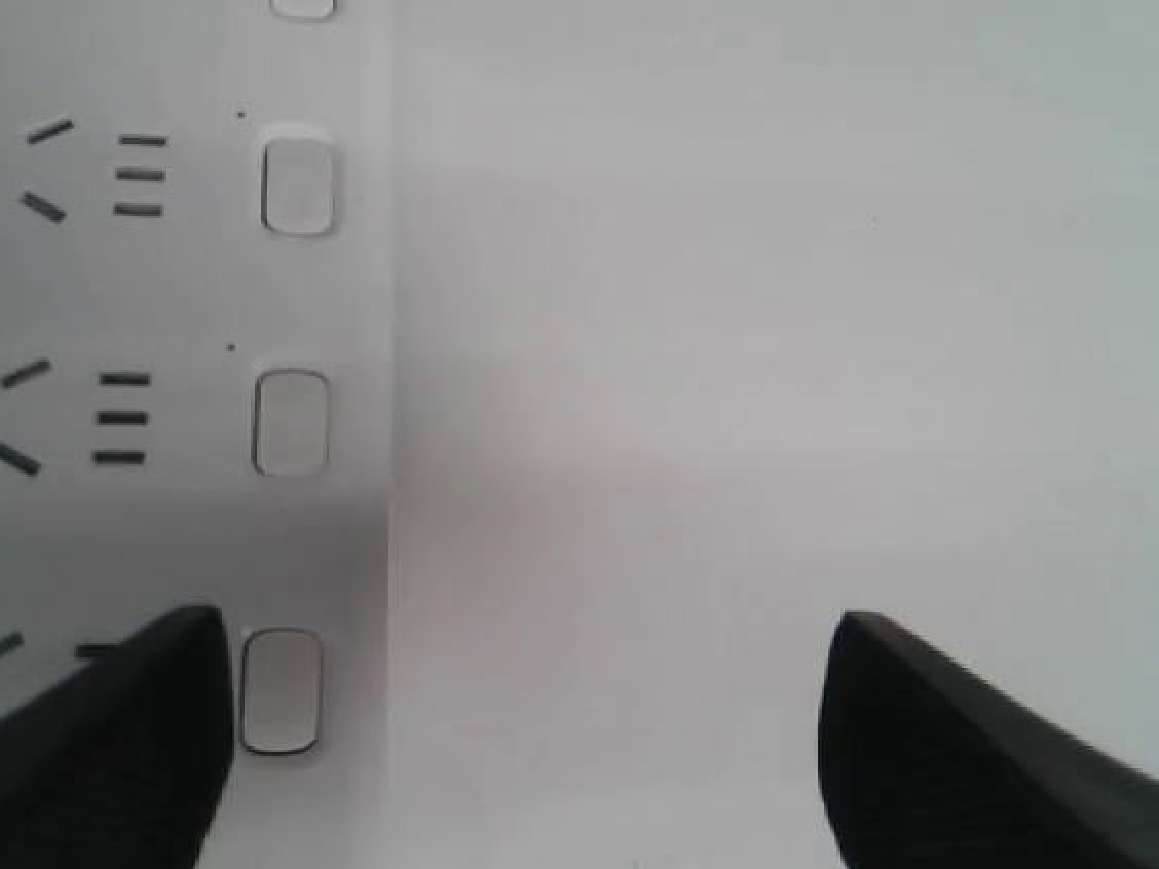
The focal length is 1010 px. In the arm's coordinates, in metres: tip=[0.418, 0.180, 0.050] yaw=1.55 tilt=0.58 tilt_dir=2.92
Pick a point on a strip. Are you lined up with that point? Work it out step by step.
Strip: at (13, 641)
Going straight down, the gripper lands at: (470, 711)
Offset right in the image ≈ -0.069 m
Offset up in the image ≈ 0.011 m
Image right, in the arm's axes = (cos(yaw), sin(yaw)) = (cos(1.55), sin(1.55)) = (0.021, 1.000)
Image up, in the arm's axes = (-sin(yaw), cos(yaw)) = (-1.000, 0.021)
Move = offset right × image right + offset up × image up = -0.069 × (0.021, 1.000) + 0.011 × (-1.000, 0.021) = (-0.012, -0.069) m
New position = tip + move = (0.418, 0.180) + (-0.012, -0.069) = (0.406, 0.111) m
Distance to move = √((-0.012)² + (-0.069)²) = 0.070 m
Lined up (within 0.02 m)? 0.070 ≥ 0.02, so no
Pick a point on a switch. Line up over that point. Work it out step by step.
Switch: at (301, 163)
Going straight down, the gripper lands at: (470, 711)
Offset right in the image ≈ -0.034 m
Offset up in the image ≈ 0.091 m
Image right, in the arm's axes = (cos(yaw), sin(yaw)) = (cos(1.55), sin(1.55)) = (0.021, 1.000)
Image up, in the arm's axes = (-sin(yaw), cos(yaw)) = (-1.000, 0.021)
Move = offset right × image right + offset up × image up = -0.034 × (0.021, 1.000) + 0.091 × (-1.000, 0.021) = (-0.092, -0.032) m
New position = tip + move = (0.418, 0.180) + (-0.092, -0.032) = (0.326, 0.148) m
Distance to move = √((-0.092)² + (-0.032)²) = 0.097 m
Lined up before the move (within 0.02 m)? 0.097 ≥ 0.02, so no
